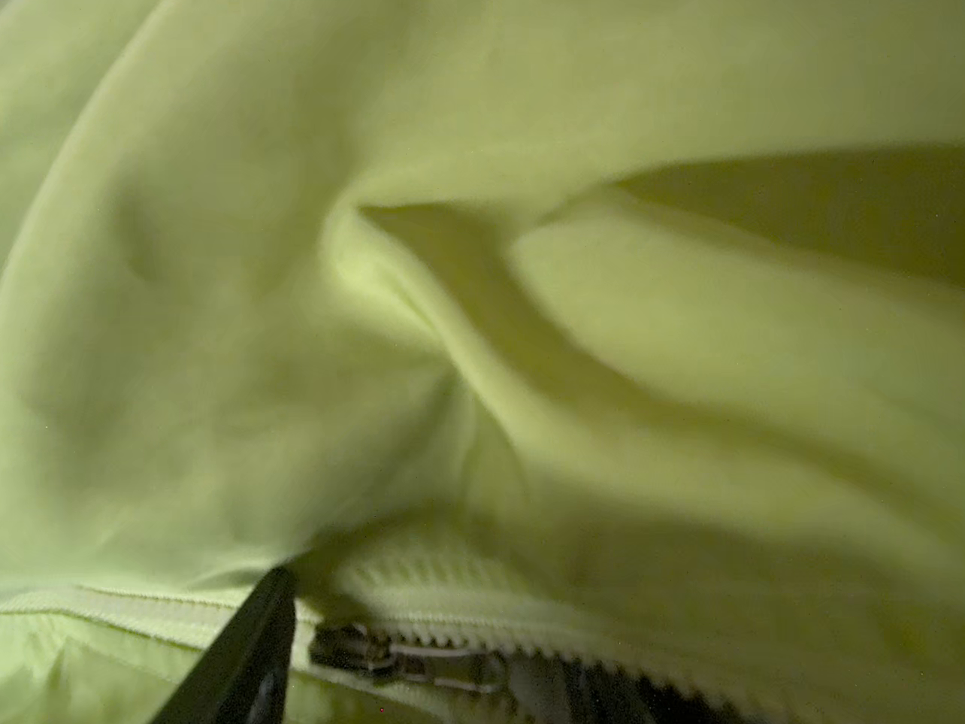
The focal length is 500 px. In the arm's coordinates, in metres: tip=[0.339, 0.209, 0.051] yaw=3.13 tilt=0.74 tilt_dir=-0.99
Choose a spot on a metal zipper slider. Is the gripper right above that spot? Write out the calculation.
Metal zipper slider: at (381, 658)
Where the gripper would land: (421, 599)
Error right in the picture ≈ -0.001 m
Error up in the picture ≈ -0.005 m
Picture right, in the arm's axes = (cos(yaw), sin(yaw)) = (cos(3.13), sin(3.13)) = (-1.000, 0.012)
Picture up, in the arm's axes = (-sin(yaw), cos(yaw)) = (-0.012, -1.000)
Move = error right × picture right + error up × picture up = -0.001 × (-1.000, 0.012) + (-0.005) × (-0.012, -1.000) = (0.001, 0.005) m
Target = tip + move = (0.339, 0.209) + (0.001, 0.005) = (0.340, 0.214) m
Length of the move = √(0.001² + 0.005²) = 0.005 m
Lined up (within 0.02 m)? 0.005 < 0.02, so yes
